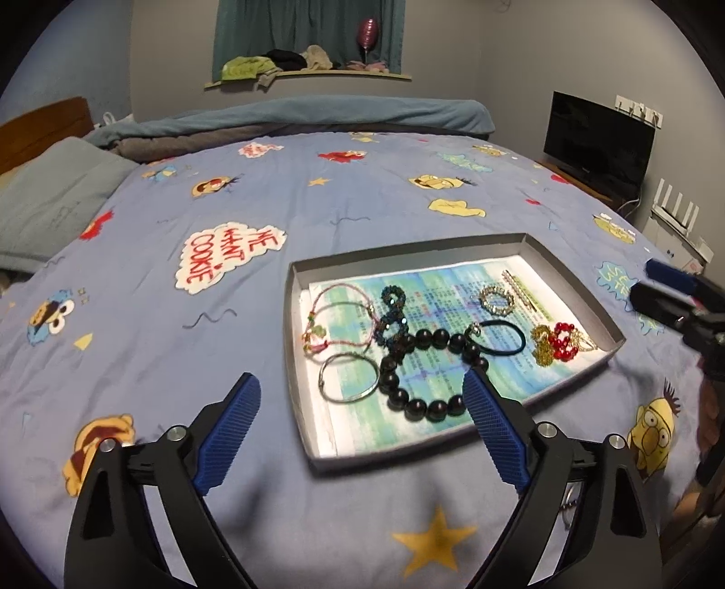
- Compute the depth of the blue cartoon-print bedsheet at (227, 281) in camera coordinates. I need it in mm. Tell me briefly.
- Estimated at 286 millimetres.
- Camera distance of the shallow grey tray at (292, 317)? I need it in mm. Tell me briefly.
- It's about 232 millimetres away.
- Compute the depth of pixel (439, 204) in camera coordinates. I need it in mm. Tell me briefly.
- Estimated at 439 millimetres.
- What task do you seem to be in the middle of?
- It looks like I'm picking up or sorting pieces of jewellery in a shallow box, though nothing is clearly in my grip yet.
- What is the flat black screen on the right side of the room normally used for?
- Watching videos or viewing a display
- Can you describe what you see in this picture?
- My open gripper is over a bed with a blue cartoon-print sheet, facing a shallow grey box of bracelets and other jewellery, with a pillow, a curtained window and a black screen in the background.
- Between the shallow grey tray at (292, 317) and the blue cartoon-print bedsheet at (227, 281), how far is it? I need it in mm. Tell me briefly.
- It's about 113 millimetres.
